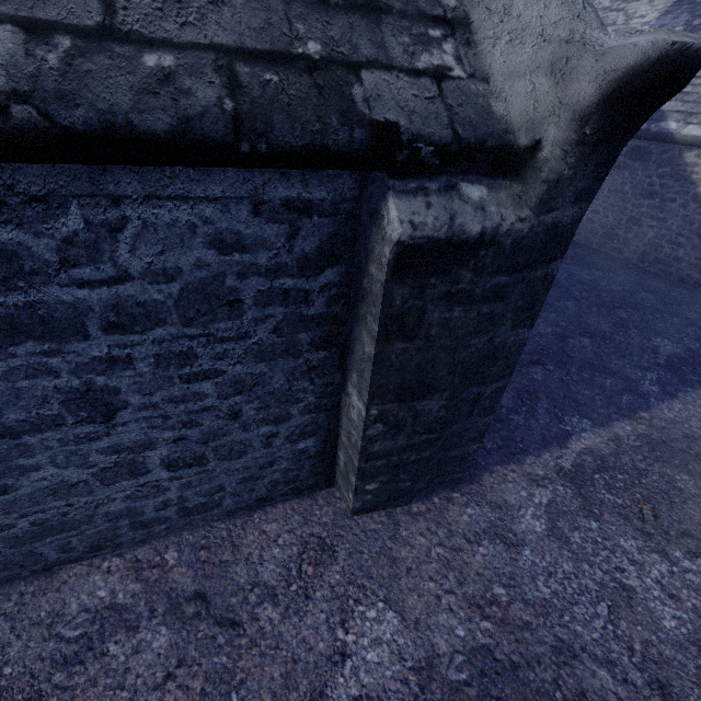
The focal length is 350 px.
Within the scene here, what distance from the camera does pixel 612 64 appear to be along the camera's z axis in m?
1.45

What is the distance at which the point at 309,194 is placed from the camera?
1.74 meters

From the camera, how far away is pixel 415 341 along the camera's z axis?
2.08 meters

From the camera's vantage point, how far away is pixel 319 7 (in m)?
1.57

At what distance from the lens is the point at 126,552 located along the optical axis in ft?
8.94

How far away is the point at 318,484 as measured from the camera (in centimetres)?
322

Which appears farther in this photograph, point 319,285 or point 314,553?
point 314,553

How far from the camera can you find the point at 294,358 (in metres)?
2.28

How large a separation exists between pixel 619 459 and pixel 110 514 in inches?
192

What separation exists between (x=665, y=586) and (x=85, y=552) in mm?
4542

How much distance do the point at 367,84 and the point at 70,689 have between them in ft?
12.1

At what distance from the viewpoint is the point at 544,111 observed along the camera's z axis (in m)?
1.67

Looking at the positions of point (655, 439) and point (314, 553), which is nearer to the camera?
point (314, 553)

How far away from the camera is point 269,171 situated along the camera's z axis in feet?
5.41

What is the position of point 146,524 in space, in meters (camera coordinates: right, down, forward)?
(-1.56, 1.33, 2.68)

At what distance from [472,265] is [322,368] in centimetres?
116

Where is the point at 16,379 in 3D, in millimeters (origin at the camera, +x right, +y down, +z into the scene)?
(-1643, 143, 1727)

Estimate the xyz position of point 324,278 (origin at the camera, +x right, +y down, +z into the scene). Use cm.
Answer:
(-15, -41, 202)

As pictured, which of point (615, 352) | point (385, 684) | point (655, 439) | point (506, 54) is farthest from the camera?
point (615, 352)

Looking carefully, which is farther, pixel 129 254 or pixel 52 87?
pixel 129 254

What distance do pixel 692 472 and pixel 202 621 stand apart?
4.96m

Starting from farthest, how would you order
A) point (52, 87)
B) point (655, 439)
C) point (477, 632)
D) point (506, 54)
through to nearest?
1. point (655, 439)
2. point (477, 632)
3. point (506, 54)
4. point (52, 87)

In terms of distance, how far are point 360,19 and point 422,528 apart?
346 cm
